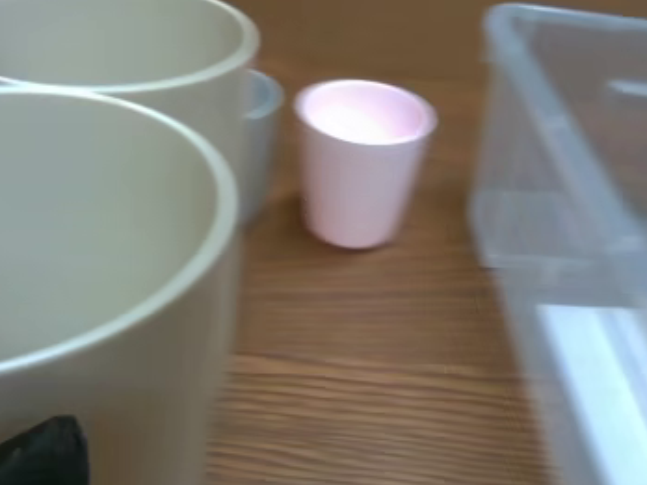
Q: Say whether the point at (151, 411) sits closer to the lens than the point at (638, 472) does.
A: yes
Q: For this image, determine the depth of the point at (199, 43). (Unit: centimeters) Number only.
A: 23.0
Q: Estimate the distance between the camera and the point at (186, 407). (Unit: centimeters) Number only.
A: 13.0
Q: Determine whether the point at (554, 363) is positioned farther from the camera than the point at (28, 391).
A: yes
